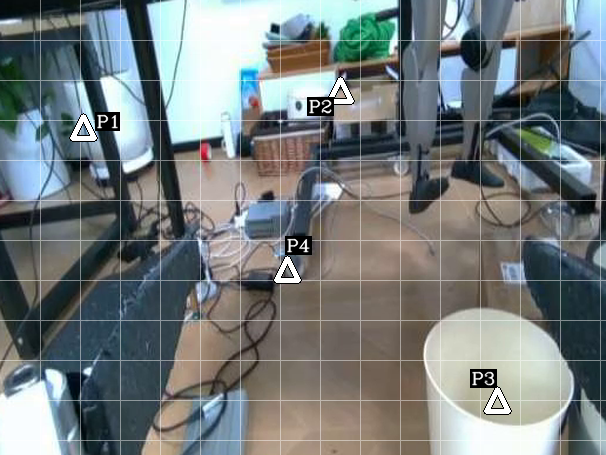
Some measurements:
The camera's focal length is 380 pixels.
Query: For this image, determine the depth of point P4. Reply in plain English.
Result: I'd estimate 137 cm.
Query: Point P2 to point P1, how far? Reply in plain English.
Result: Approximately 157 cm.
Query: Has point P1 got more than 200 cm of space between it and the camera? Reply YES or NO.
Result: YES
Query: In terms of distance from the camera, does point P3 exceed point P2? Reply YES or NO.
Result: NO
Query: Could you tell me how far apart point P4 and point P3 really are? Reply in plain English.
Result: Looks like 81 cm.
